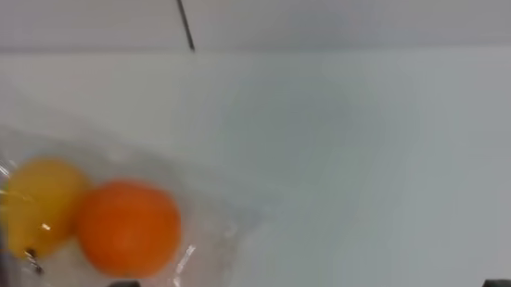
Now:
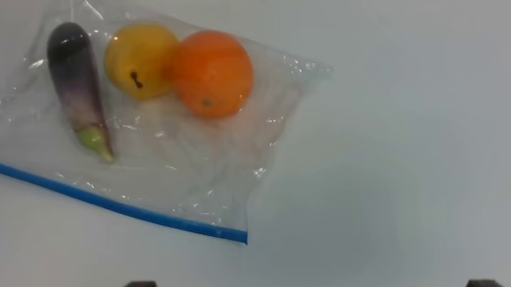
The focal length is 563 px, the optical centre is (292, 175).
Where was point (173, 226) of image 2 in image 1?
out of view
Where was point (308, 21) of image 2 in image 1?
[247, 115]
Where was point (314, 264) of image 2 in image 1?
out of view
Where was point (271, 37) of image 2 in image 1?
[204, 140]
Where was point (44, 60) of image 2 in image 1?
out of view
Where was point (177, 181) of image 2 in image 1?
out of view
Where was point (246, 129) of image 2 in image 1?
[176, 284]
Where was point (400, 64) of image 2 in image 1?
[352, 181]
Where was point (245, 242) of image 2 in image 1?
out of view
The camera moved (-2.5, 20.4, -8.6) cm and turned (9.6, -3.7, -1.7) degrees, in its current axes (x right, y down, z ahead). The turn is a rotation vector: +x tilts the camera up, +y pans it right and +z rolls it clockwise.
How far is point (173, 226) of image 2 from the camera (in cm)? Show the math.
Match in image 1: out of view, so can't triangulate
Depth by eye ≈ 45.8 cm
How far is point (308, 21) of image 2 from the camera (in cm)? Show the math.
Match in image 1: (247, 115)
Lens distortion: small
With the camera's turn undone = (247, 115) rotated by (-9.6, 3.7, 1.7) degrees = (284, 209)
Shift in y = 209 - 21 = 188 px
Pixels from centre = 209 - 175 = 34 px
Depth = (focal length * move down - pixels from centre * move ahead) / shift = (563 * 20.4 - 34 * (-8.6)) / 188 = (11485.2 - (-292.4)) / 188 = 11777.6 / 188 = 62.6 cm
